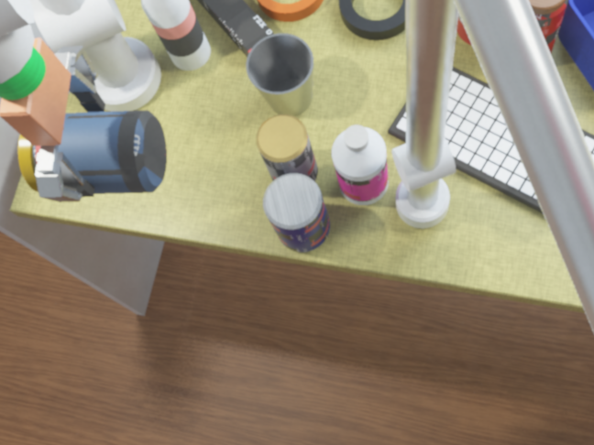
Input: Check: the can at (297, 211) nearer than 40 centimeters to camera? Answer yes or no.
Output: no
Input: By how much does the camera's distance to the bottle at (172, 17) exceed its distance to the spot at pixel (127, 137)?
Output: My estimate is 33.6 centimeters.
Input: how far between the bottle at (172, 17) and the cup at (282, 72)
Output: They're about 17.5 centimeters apart.
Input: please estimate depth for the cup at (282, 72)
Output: Looks like 114.4 centimeters.
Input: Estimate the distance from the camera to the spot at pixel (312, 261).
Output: Depth: 107.0 centimeters.
